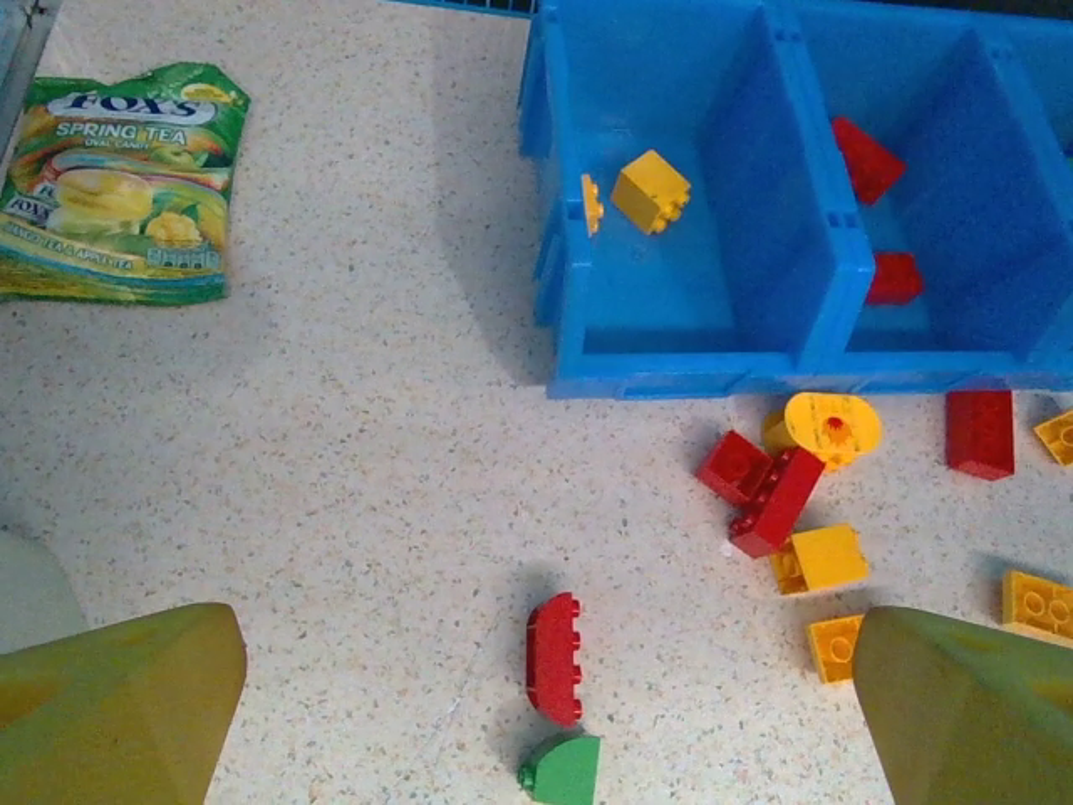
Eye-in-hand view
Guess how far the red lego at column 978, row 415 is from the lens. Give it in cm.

42.2 centimeters

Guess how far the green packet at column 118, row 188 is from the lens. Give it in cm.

38.0 centimeters

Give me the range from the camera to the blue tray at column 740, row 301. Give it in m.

0.437 meters

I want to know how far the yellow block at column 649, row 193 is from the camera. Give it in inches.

17.1 inches

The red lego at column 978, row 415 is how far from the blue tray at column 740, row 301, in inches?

6.7 inches

